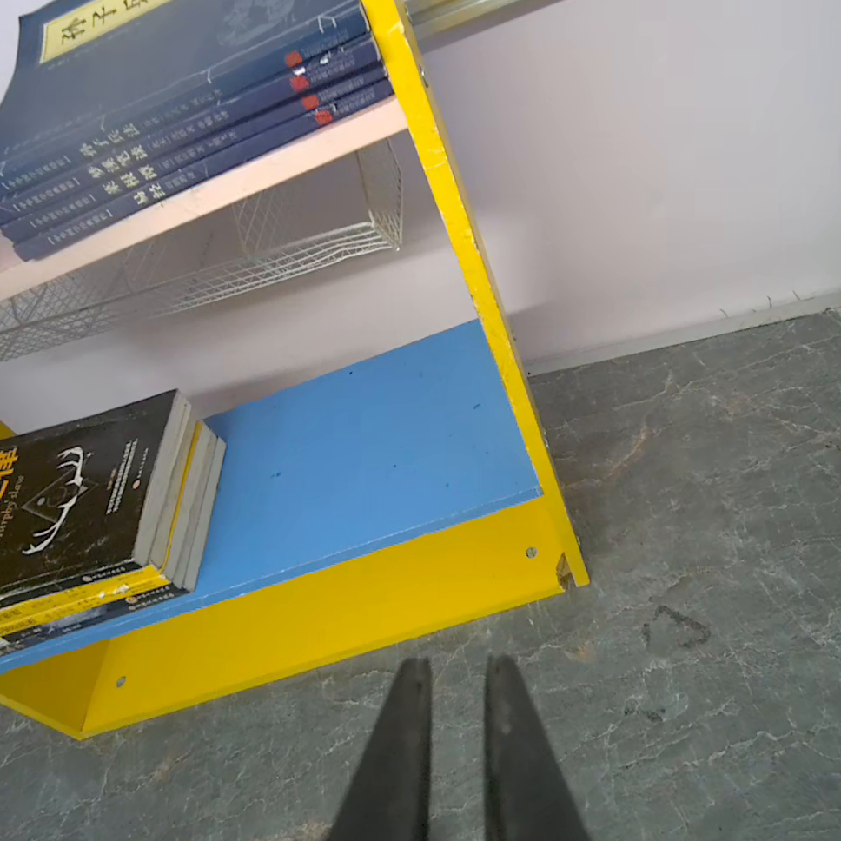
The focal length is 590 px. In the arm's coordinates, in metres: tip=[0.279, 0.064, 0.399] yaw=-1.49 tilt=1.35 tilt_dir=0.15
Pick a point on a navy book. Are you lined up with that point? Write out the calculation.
Navy book: at (354, 102)
Where the gripper would land if lowered vertically: below the picture
Offset right in the picture ≈ -0.031 m
Offset up in the picture ≈ 0.218 m
Picture right, in the arm's axes = (cos(yaw), sin(yaw)) = (cos(-1.49), sin(-1.49)) = (0.081, -0.997)
Picture up, in the arm's axes = (-sin(yaw), cos(yaw)) = (0.997, 0.081)
Move = offset right * picture right + offset up * picture up = -0.031 * (0.081, -0.997) + 0.218 * (0.997, 0.081) = (0.215, 0.049) m
Target = tip + move = (0.279, 0.064) + (0.215, 0.049) = (0.494, 0.113) m
Distance to move = sqrt(0.215^2 + 0.049^2) = 0.221 m
Lined up (within 0.02 m)? 0.221 >= 0.02, so no
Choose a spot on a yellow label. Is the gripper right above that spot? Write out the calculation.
Yellow label: at (123, 4)
Where the gripper would land if lowered vertically: below the picture
Offset right in the picture ≈ -0.138 m
Offset up in the picture ≈ 0.290 m
Picture right, in the arm's axes = (cos(yaw), sin(yaw)) = (cos(-1.49), sin(-1.49)) = (0.081, -0.997)
Picture up, in the arm's axes = (-sin(yaw), cos(yaw)) = (0.997, 0.081)
Move = offset right * picture right + offset up * picture up = -0.138 * (0.081, -0.997) + 0.290 * (0.997, 0.081) = (0.278, 0.161) m
Target = tip + move = (0.279, 0.064) + (0.278, 0.161) = (0.557, 0.225) m
Distance to move = sqrt(0.278^2 + 0.161^2) = 0.321 m
Lined up (within 0.02 m)? 0.321 >= 0.02, so no
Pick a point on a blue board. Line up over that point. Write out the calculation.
Blue board: at (378, 453)
Where the gripper would land if lowered vertically: below the picture
Offset right in the picture ≈ -0.141 m
Offset up in the picture ≈ 0.285 m
Picture right, in the arm's axes = (cos(yaw), sin(yaw)) = (cos(-1.49), sin(-1.49)) = (0.081, -0.997)
Picture up, in the arm's axes = (-sin(yaw), cos(yaw)) = (0.997, 0.081)
Move = offset right * picture right + offset up * picture up = -0.141 * (0.081, -0.997) + 0.285 * (0.997, 0.081) = (0.273, 0.164) m
Target = tip + move = (0.279, 0.064) + (0.273, 0.164) = (0.552, 0.228) m
Distance to move = sqrt(0.273^2 + 0.164^2) = 0.318 m
Lined up to begin with (within 0.02 m)? 0.318 >= 0.02, so no
